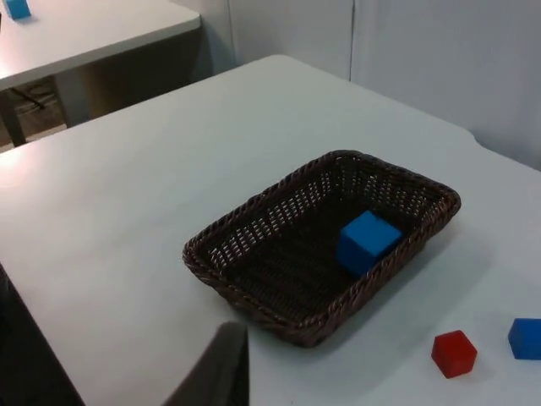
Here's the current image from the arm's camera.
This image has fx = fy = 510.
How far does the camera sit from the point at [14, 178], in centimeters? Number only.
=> 79.3
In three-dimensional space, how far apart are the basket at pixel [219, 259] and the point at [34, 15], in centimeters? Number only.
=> 113.3
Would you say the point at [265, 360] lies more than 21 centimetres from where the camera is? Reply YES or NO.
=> YES
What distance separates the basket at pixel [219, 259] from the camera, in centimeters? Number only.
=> 58.6
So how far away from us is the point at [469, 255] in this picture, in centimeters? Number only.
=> 62.4
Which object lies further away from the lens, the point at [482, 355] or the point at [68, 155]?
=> point at [68, 155]
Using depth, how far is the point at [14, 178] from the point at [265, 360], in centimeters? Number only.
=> 51.5
